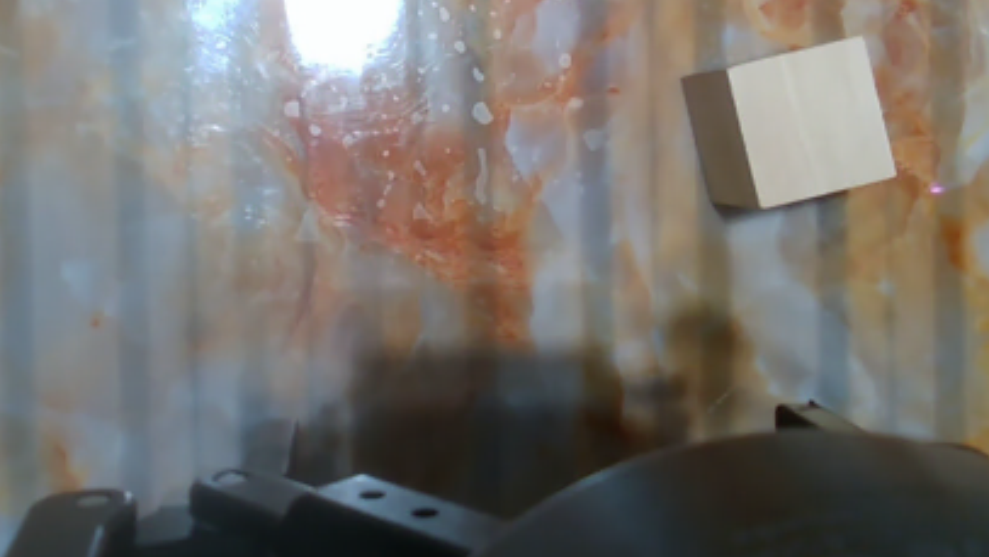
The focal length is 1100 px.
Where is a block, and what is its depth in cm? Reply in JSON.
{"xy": [783, 110], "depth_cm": 37.9}
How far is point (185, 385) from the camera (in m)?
0.429
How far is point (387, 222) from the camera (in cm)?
42.8
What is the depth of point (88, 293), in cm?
42.9
